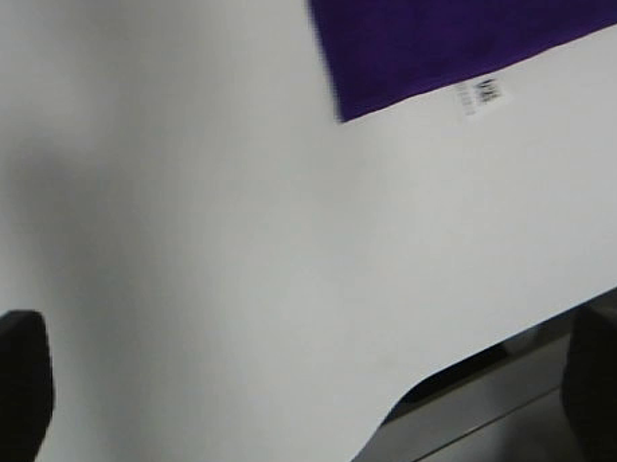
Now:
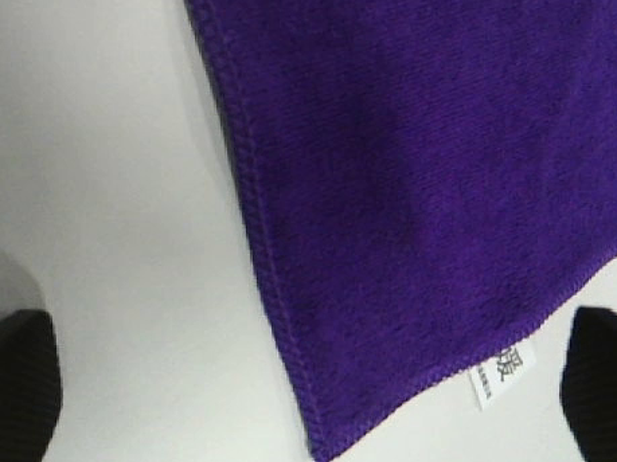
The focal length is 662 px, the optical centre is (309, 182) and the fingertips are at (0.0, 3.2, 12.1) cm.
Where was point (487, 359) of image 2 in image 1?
[466, 80]
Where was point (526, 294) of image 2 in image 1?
[497, 42]
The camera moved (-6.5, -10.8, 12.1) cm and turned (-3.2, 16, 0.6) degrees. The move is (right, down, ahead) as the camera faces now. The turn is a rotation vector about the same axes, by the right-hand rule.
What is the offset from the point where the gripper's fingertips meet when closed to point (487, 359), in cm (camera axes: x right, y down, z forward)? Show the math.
Match in image 1: (466, 80)
Lens distortion: small
Corrected for the turn = (466, 80) rotated by (3.2, -16, -0.6) degrees = (278, 44)
Disparity in y = 44 - 359 = -315 px
Pixels from centre = 44 - 182 = -138 px
Depth = (focal length · move down - pixels from centre · move ahead) / disparity = (662 · (-10.8) - (-138) · 12.1) / (-315) = (-7149.6 - (-1669.8)) / (-315) = -5479.8 / (-315) = 17.4 cm
Right of the camera = (x - centre x) · depth / focal length = (487 - 309) · 17.4 / 662 = 4.7 cm
Down from the camera = (y - centre y) · depth / focal length = (359 - 182) · 17.4 / 662 = 4.7 cm
From the fingertips = (right, down, depth) - fingertips = (4.7, 4.7, 17.4) - (0.0, 3.2, 12.1) = (4.7, 1.5, 5.3) cm
Would closing now pinch that exact spot? no
